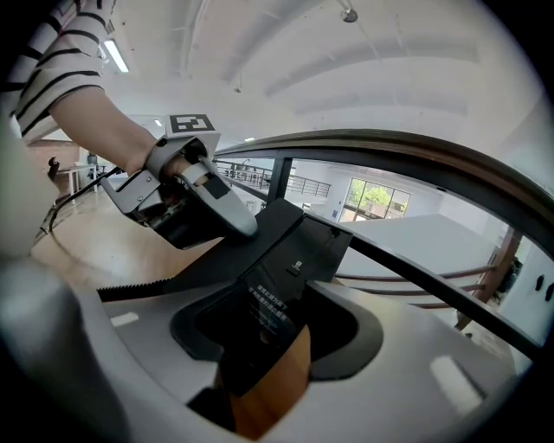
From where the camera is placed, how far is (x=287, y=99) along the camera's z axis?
391.4cm

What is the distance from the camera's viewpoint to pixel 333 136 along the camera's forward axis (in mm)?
287

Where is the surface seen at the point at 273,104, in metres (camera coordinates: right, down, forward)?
(-0.075, -4.833, 4.435)

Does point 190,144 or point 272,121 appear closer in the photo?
point 190,144

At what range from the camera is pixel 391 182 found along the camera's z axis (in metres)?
4.363

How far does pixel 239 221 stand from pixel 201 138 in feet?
0.373

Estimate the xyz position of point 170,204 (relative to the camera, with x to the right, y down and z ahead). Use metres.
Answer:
(-0.134, -0.020, 0.143)

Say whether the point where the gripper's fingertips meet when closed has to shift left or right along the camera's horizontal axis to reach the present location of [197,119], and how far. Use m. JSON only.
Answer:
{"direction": "left", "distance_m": 0.099}

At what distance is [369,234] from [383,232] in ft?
0.570

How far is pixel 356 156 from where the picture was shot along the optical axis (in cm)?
26.3

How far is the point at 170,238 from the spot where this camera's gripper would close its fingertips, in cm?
13.8

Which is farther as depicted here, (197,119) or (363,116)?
(363,116)

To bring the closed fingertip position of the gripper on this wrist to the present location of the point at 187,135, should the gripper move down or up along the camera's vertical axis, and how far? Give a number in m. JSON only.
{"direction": "up", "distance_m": 0.151}

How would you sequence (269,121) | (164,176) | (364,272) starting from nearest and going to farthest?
1. (164,176)
2. (364,272)
3. (269,121)

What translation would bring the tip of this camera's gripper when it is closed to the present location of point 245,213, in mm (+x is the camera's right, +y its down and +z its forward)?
(-26, -60, 39)

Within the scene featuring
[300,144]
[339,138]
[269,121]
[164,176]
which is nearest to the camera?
[164,176]

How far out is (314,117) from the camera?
4.434 m

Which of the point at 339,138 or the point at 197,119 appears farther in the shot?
the point at 339,138

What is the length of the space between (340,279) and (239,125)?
20.529 feet

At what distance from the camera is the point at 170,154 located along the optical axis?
108mm

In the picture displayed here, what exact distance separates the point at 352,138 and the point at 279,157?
0.298m

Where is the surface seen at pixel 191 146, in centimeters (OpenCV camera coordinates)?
(-10.1, -8.9, 13.2)

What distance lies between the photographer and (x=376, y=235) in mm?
1380

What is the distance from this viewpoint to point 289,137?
1.347 feet

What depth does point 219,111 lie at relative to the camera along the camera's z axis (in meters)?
3.814

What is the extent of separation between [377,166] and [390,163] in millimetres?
29

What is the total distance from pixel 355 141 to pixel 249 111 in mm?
6010
